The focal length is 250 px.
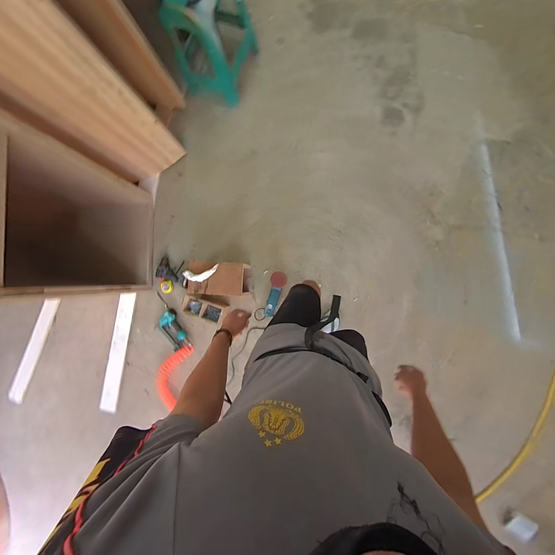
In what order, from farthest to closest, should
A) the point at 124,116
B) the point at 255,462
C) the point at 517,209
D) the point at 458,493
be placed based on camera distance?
the point at 517,209
the point at 124,116
the point at 458,493
the point at 255,462

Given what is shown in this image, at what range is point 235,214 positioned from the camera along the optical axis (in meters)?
1.637

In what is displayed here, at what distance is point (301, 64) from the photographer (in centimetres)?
164.9

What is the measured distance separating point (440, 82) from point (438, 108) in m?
0.143

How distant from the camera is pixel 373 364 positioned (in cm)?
145.7

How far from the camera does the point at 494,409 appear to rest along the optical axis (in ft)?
4.619

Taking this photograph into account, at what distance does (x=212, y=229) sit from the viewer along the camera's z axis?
5.476 ft

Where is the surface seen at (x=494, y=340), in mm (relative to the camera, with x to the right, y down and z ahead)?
(1230, 359, 1413)

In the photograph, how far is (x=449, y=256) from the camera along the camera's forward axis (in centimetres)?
152.0

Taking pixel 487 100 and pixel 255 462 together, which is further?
pixel 487 100

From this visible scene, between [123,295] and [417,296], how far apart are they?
1974 millimetres

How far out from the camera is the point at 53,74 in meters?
0.901

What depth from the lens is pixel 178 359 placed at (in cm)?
169.5

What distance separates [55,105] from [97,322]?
139.4 cm

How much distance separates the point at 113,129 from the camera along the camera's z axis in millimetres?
1268

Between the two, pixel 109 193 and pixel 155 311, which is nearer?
pixel 109 193

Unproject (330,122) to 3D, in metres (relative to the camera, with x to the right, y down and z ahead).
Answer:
(0.350, -1.023, 1.642)

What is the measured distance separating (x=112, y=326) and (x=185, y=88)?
5.662ft

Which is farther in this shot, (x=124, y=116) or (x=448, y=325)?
(x=448, y=325)

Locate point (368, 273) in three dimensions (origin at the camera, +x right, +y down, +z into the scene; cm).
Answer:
(56.2, -2.5, 153.5)

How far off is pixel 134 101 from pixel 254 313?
125.9cm

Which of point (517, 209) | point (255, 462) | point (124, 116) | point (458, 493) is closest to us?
point (255, 462)

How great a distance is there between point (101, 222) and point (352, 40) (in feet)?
6.575
